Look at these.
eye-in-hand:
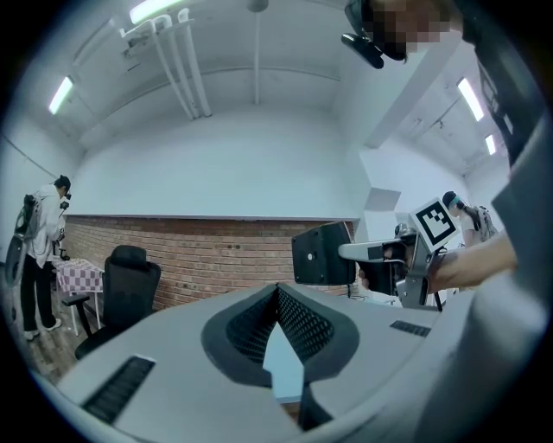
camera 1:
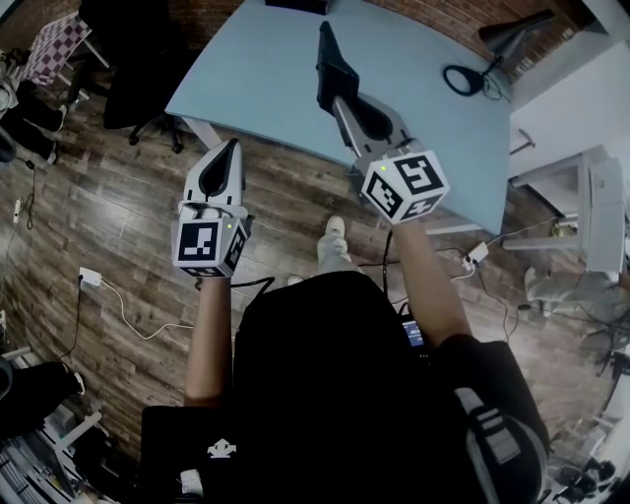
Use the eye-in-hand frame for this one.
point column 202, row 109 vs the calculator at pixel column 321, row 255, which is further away point column 202, row 109
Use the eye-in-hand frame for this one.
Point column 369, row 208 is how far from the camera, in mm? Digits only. 1003
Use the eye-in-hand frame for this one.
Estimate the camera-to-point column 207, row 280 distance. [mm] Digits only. 928
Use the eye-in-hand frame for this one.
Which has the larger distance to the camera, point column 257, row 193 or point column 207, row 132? point column 207, row 132
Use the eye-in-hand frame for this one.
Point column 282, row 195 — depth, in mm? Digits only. 1040
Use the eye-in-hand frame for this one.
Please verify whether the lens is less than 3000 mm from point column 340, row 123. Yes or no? Yes.
